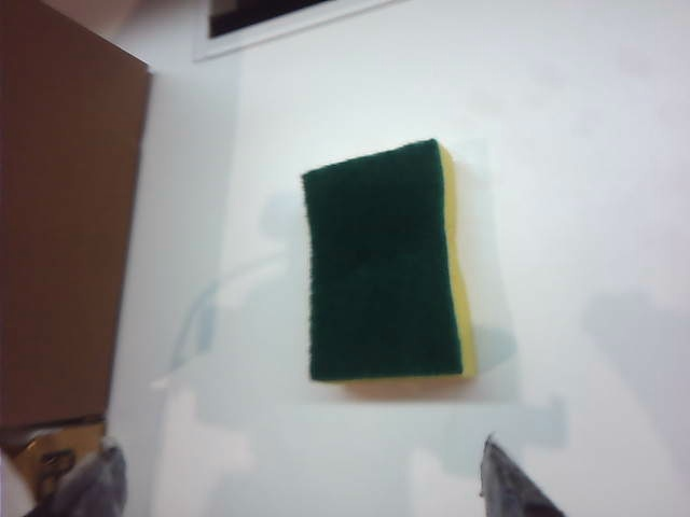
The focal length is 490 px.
Operator: Left or right of the claw is the sponge? Tell me briefly.
Robot: From what I can see, right.
Operator: Guess how far the sponge is from the lens. (Unit: millimetres) Tell me briefly.
Robot: It's 216 millimeters away.
